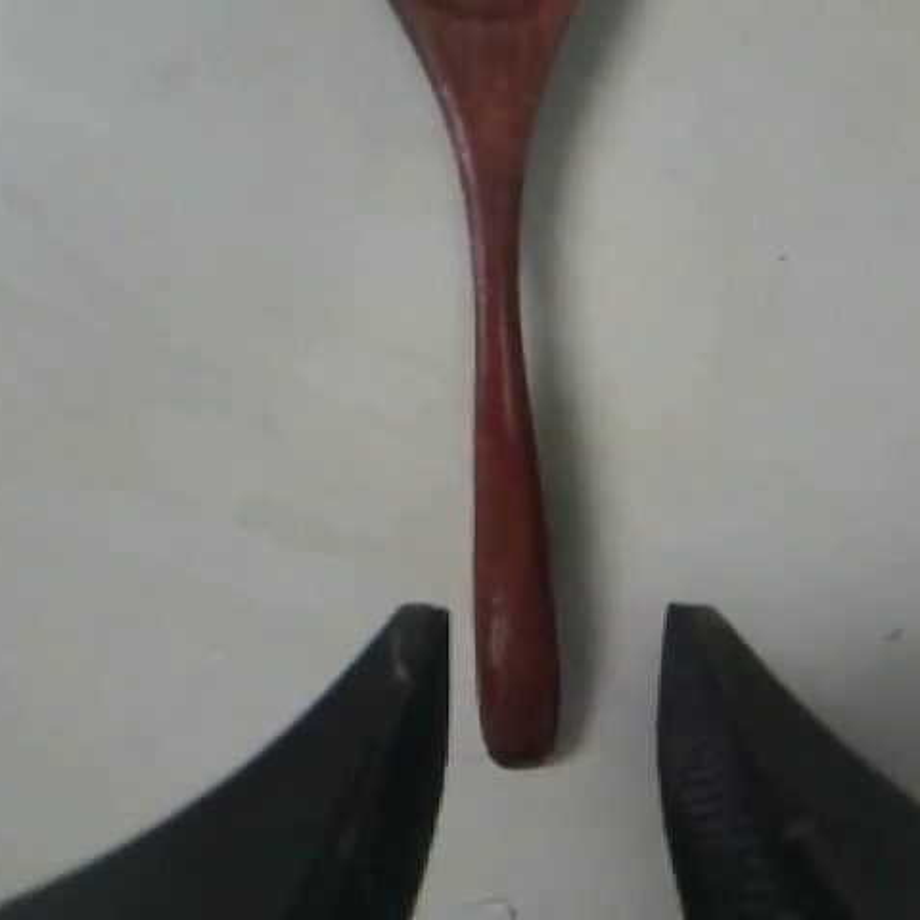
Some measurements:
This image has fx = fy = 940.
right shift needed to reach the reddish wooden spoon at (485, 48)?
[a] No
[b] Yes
[a] No
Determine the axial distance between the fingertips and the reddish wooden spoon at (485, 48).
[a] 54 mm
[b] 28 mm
[a] 54 mm
